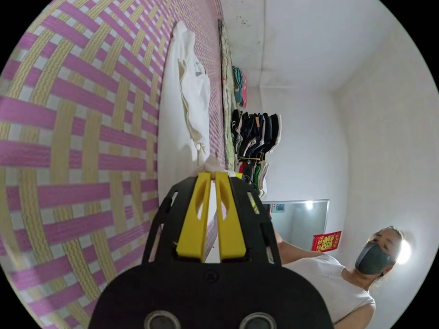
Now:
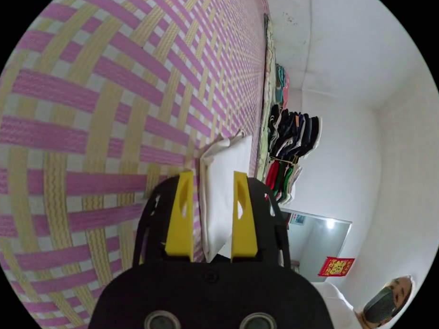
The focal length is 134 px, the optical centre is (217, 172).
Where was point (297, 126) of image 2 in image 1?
[257, 126]
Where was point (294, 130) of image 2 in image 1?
[255, 131]
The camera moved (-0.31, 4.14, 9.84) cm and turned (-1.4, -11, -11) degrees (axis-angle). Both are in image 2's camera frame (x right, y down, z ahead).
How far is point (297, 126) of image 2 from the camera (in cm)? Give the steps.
In image 1: (257, 126)
Lens distortion: too large to triangulate
Depth by eye ≈ 109.1 cm
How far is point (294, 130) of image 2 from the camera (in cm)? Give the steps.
In image 1: (255, 131)
Lens distortion: too large to triangulate
Depth by eye ≈ 110.3 cm
